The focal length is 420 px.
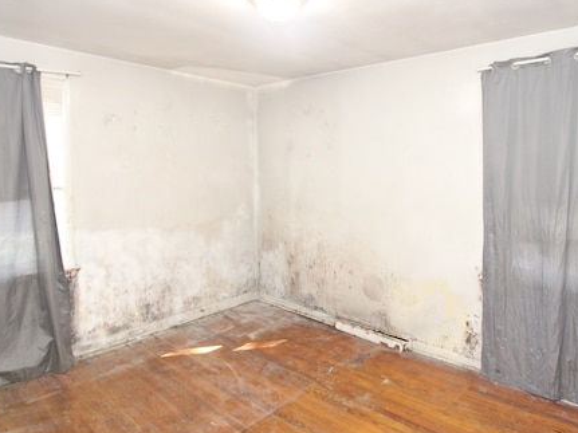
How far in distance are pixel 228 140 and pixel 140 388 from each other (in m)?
2.58

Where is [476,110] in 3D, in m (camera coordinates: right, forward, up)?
(1.42, 3.04, 0.80)

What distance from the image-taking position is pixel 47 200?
131 inches

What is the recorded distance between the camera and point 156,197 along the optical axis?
4063 millimetres

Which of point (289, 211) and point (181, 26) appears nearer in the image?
point (181, 26)

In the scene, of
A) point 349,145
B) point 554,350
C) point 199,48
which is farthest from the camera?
point 349,145

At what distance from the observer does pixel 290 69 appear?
12.7 feet

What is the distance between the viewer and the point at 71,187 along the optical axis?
3547 mm

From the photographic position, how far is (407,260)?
3.58 metres

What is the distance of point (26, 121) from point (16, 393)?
6.32 ft

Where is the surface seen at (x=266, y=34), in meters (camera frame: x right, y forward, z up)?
(-0.14, 2.82, 1.21)

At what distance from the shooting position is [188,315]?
14.3 ft

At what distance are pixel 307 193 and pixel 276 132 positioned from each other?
80 centimetres

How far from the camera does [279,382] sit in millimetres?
3131

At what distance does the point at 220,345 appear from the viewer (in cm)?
382

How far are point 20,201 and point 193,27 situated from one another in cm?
181

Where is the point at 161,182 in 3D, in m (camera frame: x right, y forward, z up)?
(-1.18, 4.09, 0.32)

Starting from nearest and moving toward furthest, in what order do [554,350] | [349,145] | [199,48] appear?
[554,350] → [199,48] → [349,145]

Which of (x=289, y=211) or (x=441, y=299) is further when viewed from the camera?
(x=289, y=211)

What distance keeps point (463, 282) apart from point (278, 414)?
1700 mm

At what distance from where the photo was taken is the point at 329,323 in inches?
165

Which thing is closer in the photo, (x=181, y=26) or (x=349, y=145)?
(x=181, y=26)

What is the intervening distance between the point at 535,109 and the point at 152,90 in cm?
319
